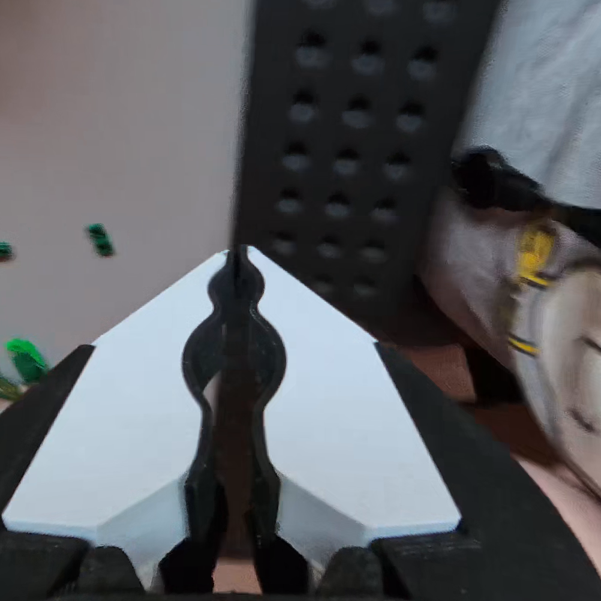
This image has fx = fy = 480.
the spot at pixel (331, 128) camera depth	21.4cm
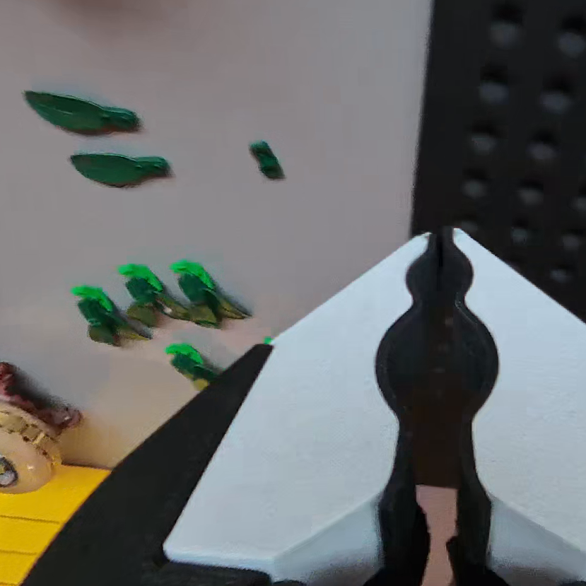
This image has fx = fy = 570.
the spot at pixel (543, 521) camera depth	6.2cm
